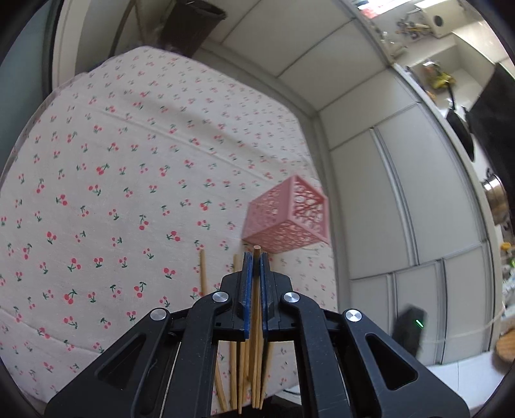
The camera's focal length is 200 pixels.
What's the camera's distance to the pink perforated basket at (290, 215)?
Its depth is about 22.0 centimeters.
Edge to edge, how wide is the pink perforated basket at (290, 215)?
That'd be about 12.7 centimeters.
